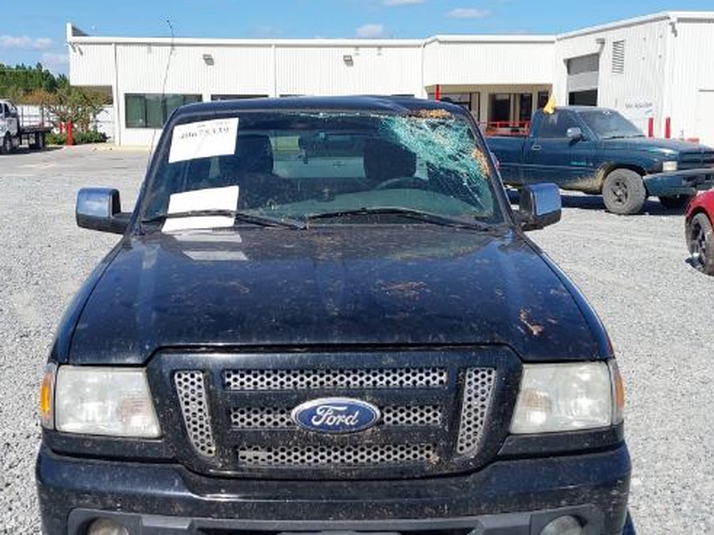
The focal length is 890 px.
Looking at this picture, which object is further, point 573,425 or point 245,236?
point 245,236

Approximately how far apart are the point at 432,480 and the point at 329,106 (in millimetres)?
2351

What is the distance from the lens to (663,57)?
29.4m

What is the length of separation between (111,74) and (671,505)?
1631 inches

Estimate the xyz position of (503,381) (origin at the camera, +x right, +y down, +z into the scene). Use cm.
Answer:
(42, 33, 258)

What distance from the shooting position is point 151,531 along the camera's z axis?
2.47 metres

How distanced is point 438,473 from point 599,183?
541 inches

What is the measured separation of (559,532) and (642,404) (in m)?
2.98

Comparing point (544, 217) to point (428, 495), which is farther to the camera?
point (544, 217)

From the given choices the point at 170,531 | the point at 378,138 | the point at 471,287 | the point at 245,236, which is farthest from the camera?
the point at 378,138

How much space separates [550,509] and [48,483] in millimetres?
1436

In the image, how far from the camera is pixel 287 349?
8.27 feet

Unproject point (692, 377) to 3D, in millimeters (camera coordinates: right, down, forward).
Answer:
(2220, 726, 6020)

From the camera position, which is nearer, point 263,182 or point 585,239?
point 263,182

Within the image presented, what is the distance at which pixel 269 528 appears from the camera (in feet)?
8.04

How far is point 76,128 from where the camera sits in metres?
48.5

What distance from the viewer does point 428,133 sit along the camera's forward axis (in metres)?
4.29

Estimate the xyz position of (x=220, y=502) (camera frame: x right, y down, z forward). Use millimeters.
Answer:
(-378, 648, 2455)

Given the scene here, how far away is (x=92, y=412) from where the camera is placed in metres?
2.57

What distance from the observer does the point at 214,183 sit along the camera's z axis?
3.95m

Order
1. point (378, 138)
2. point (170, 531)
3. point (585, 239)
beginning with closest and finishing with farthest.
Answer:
point (170, 531), point (378, 138), point (585, 239)

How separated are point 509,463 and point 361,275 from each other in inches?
30.7

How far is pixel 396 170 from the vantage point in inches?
162
